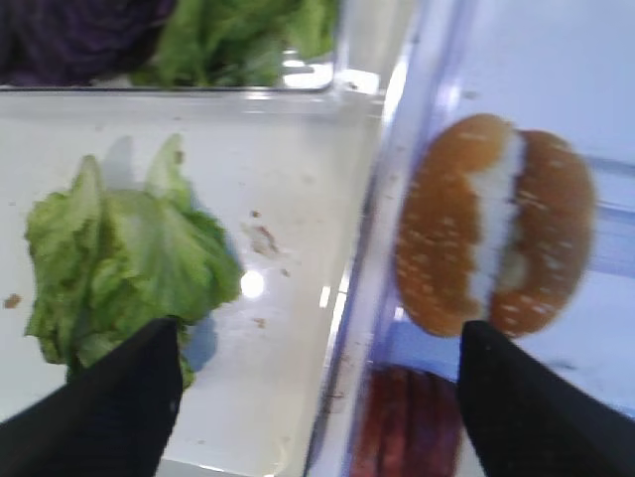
### Should the end effector go left or right so it's aligned with the cabbage seen at (x=64, y=42)?
left

### Should the end effector go left or right so it's aligned with the lettuce seen at (x=124, y=258)?
left

### From the end effector's own viewpoint, up or down to point at the cabbage seen at (x=64, y=42)?
up

### Approach-axis distance from fingertips to the cabbage seen at (x=64, y=42), please. [cm]
14.9 centimeters

### Robot self-check: advance 5.2 centimeters in gripper direction; still short of the lettuce seen at (x=124, y=258)? Yes or no?
yes

